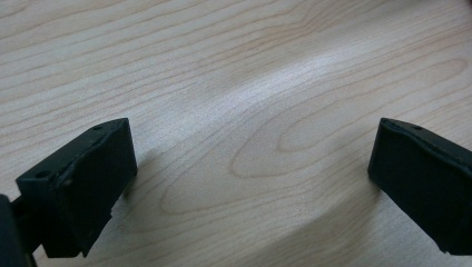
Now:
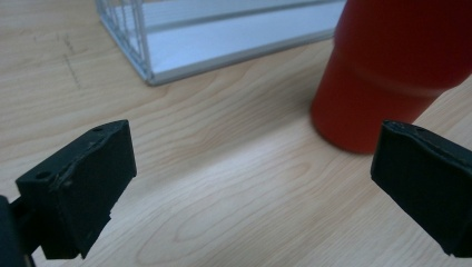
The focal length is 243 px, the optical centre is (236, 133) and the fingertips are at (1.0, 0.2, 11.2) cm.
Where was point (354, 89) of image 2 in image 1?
out of view
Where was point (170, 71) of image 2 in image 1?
out of view
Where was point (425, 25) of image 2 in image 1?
out of view
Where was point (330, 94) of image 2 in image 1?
out of view
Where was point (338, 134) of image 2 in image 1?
out of view
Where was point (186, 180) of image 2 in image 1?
[285, 73]
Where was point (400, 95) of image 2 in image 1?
out of view
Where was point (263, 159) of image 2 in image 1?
[393, 50]
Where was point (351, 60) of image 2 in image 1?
out of view
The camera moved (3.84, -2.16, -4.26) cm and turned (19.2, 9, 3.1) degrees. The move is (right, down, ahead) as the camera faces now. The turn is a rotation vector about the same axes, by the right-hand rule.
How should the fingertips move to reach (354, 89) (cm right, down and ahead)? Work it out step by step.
Match in image 1: out of view, so can't triangulate
Estimated depth: about 16.6 cm
Right of the camera = (x - centre x) * depth / focal length = (354 - 236) * 16.6 / 243 = 8.1 cm
Down from the camera = (y - centre y) * depth / focal length = (89 - 133) * 16.6 / 243 = -3.0 cm
From the fingertips = (right, down, depth) - fingertips = (8.1, -3.0, 16.6) - (1.0, 0.2, 11.2) = (7.1, -3.2, 5.4) cm
Between the fingers? no
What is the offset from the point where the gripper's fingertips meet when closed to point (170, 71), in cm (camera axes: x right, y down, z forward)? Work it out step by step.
Match in image 1: out of view, so can't triangulate
Estimated depth: about 22.9 cm
Right of the camera = (x - centre x) * depth / focal length = (170 - 236) * 22.9 / 243 = -6.2 cm
Down from the camera = (y - centre y) * depth / focal length = (71 - 133) * 22.9 / 243 = -5.8 cm
From the fingertips = (right, down, depth) - fingertips = (-6.2, -5.8, 22.9) - (1.0, 0.2, 11.2) = (-7.2, -6.0, 11.7) cm
Between the fingers? no
